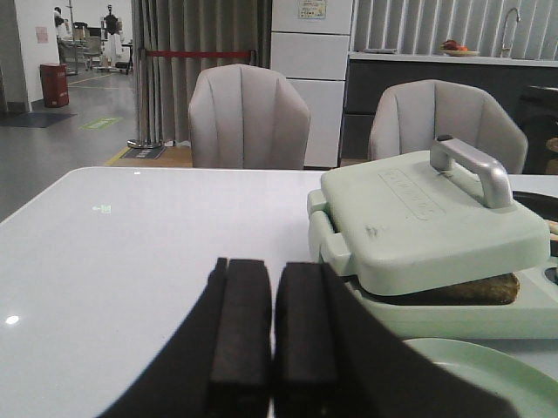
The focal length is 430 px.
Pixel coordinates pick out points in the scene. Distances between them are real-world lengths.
d(point column 238, row 166, point column 191, row 194)	1024 millimetres
more distant of point column 496, row 357 / point column 238, row 166	Point column 238, row 166
point column 431, row 295 z-depth	377 millimetres
